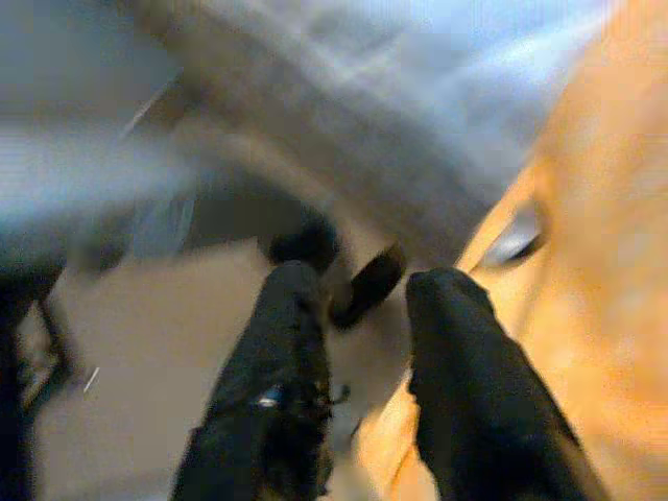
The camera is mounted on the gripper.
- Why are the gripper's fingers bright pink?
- They aren't pink; they're black.
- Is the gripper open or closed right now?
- The gripper is open, with a gap between its two fingers.
- quick check: the surface at 483,121 or the point near 596,239 closer to cam?
- The point near 596,239.
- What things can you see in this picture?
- Two dark gripper fingers, an orange-yellow surface with a shiny silvery object, some small dark objects, and blurry grey and bluish-white shapes.
- distance from camera to the surface at 635,99 in centimetres? Round it.
- 16 centimeters.
